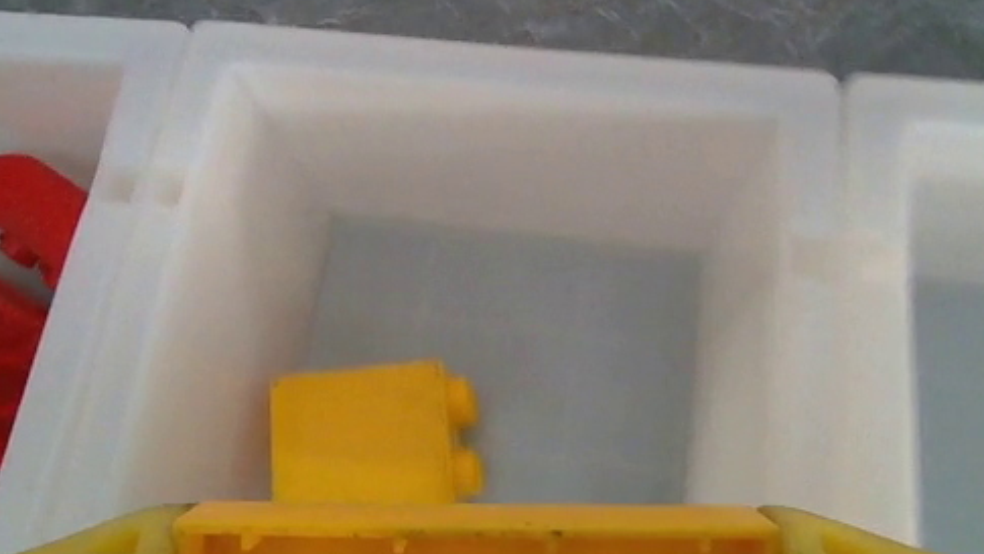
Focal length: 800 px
(1) With the gripper held still, toward which side of the image should the single small yellow brick at 374,435 be moved to come in line with it?
[A] left
[B] right
Solution: B
(2) Suppose the gripper extends 4 cm forward. Do the fingertips end up beyond the point level with the single small yellow brick at 374,435?
[A] No
[B] Yes
Solution: A
